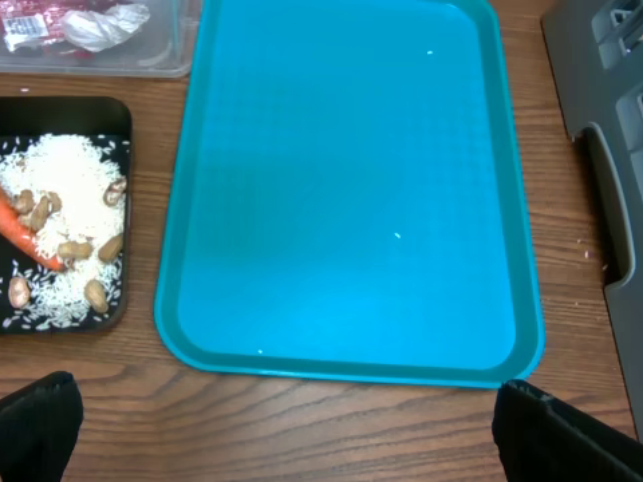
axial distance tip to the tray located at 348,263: 9.6 in.
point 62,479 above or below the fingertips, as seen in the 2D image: Below.
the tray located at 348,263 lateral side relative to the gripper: Right.
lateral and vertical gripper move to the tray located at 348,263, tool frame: Right: 1.9 in, then down: 4.0 in.
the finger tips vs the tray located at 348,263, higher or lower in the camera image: Lower.
